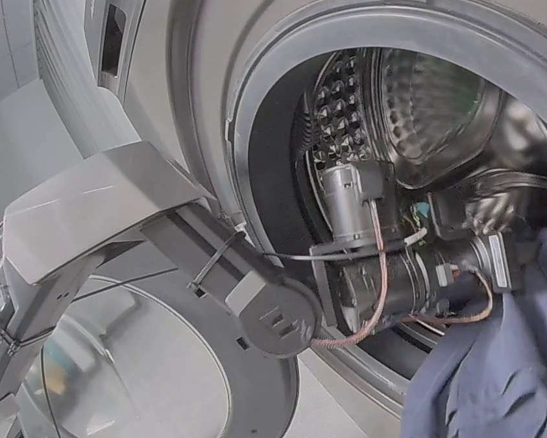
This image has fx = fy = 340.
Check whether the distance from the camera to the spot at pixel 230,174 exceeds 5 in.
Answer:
yes
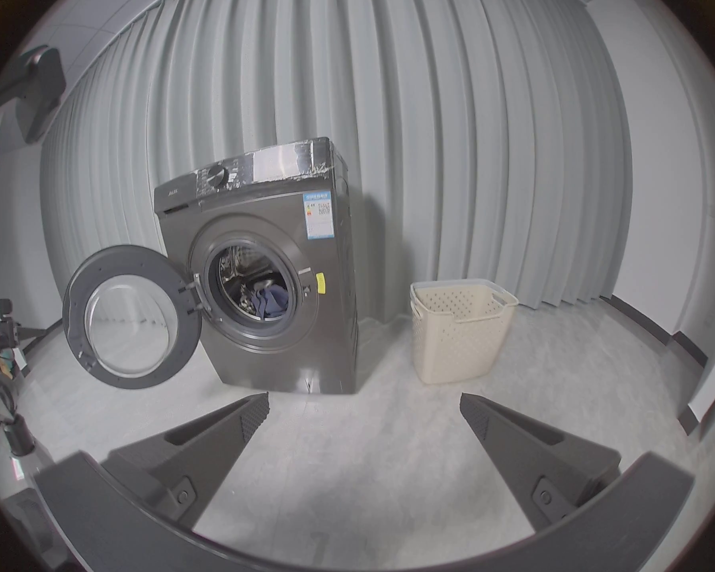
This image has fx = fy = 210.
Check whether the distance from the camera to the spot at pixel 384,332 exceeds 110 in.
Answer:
no
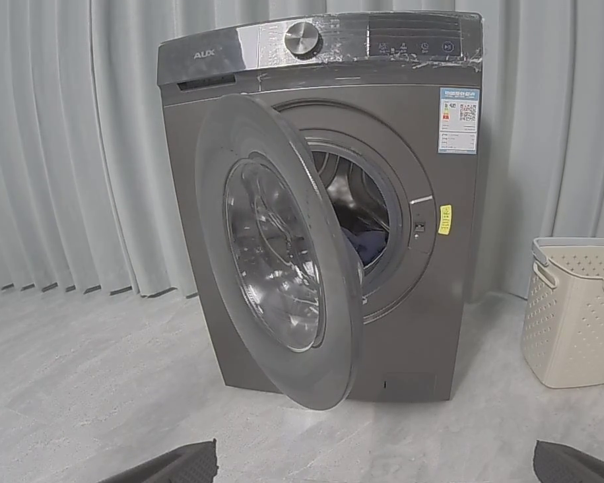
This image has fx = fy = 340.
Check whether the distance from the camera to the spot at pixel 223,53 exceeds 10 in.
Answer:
yes
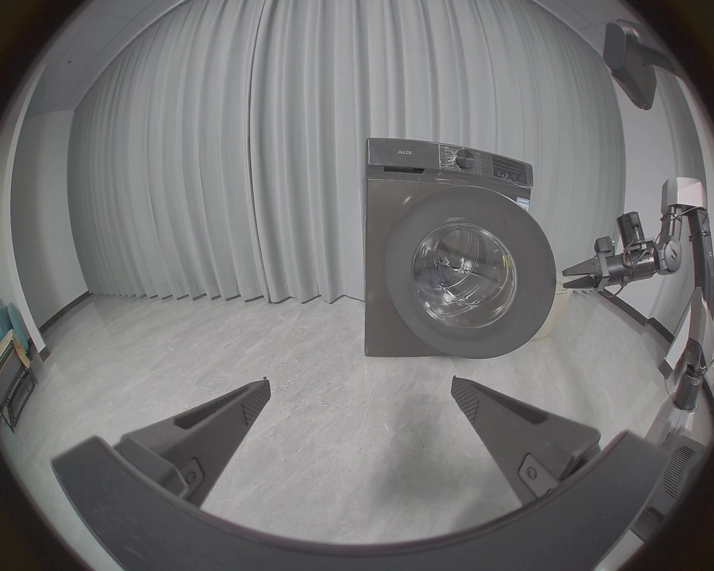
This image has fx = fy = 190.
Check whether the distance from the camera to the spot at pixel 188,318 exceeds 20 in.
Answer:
yes
